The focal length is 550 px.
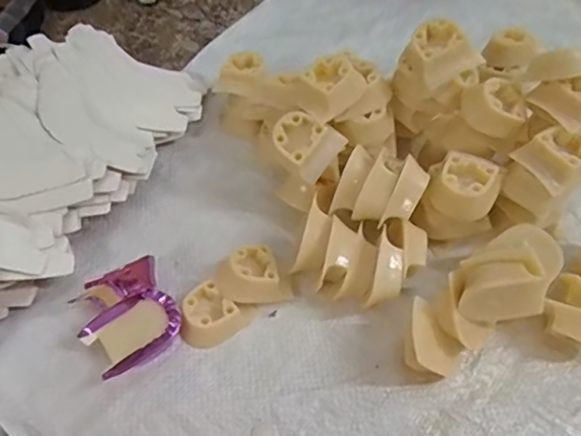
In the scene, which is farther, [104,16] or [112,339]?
[104,16]

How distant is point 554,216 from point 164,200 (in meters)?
0.268

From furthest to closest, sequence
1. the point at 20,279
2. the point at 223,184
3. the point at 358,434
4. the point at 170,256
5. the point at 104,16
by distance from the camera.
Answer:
the point at 104,16, the point at 223,184, the point at 170,256, the point at 20,279, the point at 358,434

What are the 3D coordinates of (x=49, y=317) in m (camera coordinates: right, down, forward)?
(-0.151, 0.062, 0.344)

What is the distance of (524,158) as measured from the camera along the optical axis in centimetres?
33.5

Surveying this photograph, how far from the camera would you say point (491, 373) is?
12.77 inches

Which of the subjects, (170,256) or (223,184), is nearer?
(170,256)

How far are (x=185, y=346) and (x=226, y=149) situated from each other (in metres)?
0.162

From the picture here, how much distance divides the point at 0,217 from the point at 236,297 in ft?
0.510

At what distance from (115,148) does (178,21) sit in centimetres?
20.3

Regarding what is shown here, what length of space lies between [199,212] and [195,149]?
6.0 centimetres

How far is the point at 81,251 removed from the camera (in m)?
0.379

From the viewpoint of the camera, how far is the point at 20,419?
31.0cm

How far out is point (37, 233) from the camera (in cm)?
34.8

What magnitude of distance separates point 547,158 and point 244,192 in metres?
0.203

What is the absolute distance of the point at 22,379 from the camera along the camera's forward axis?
1.058 ft

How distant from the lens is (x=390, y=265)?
319mm

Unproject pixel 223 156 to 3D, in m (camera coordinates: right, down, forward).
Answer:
(-0.052, -0.048, 0.427)

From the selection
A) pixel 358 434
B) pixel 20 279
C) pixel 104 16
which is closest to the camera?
pixel 358 434

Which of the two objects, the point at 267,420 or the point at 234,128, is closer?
the point at 267,420

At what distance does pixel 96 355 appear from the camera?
33.1 cm

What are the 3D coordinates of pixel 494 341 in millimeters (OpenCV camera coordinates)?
(124, 75, 336)

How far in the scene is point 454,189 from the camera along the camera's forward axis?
33.2cm
